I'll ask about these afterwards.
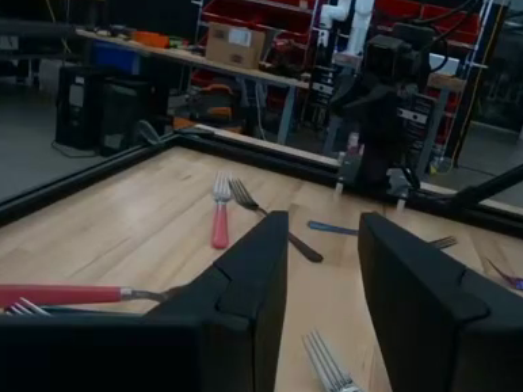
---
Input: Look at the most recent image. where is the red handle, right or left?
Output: left
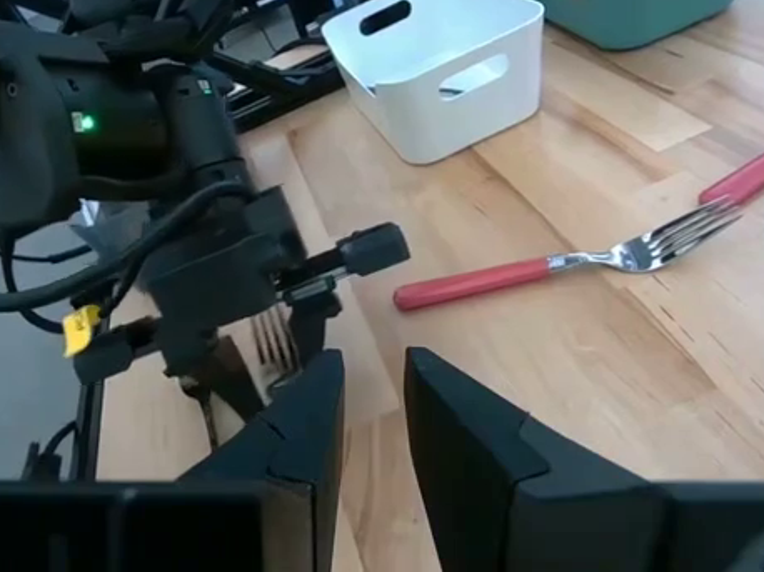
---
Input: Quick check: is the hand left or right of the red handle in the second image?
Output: left
